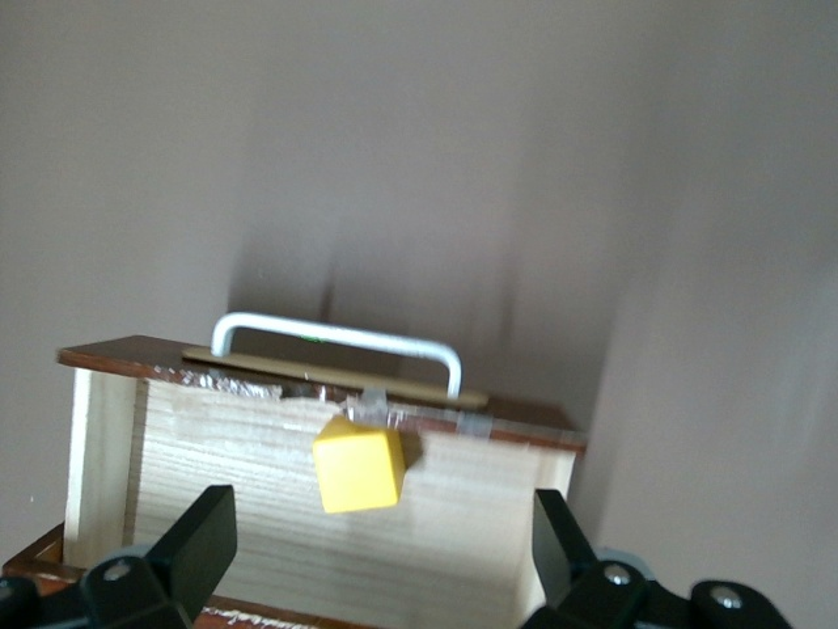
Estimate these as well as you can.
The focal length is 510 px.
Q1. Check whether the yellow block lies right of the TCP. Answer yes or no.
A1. No.

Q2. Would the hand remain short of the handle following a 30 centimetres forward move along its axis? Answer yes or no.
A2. No.

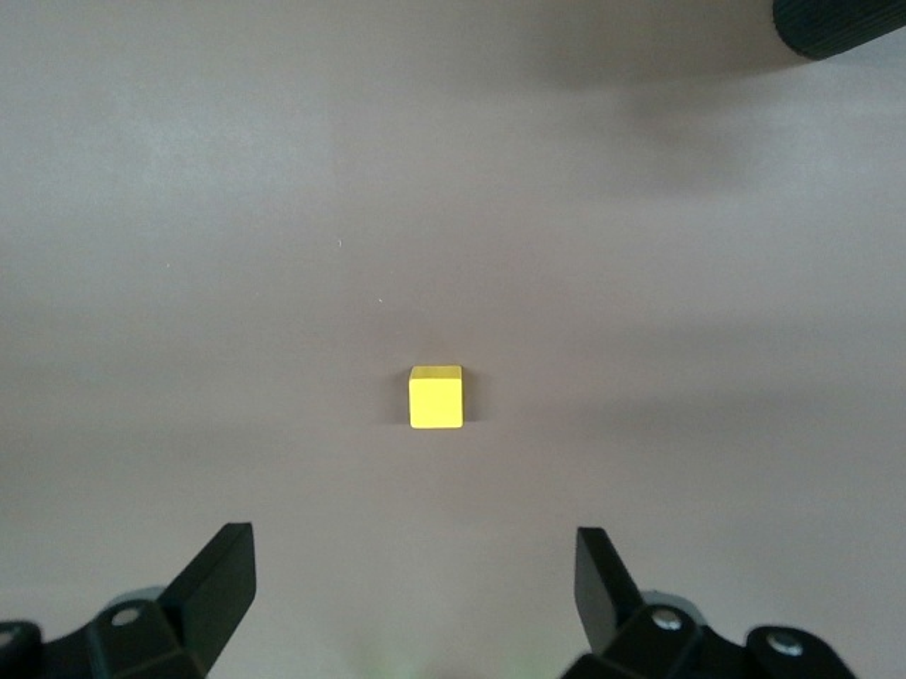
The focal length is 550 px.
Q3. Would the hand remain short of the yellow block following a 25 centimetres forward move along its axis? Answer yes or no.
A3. Yes.

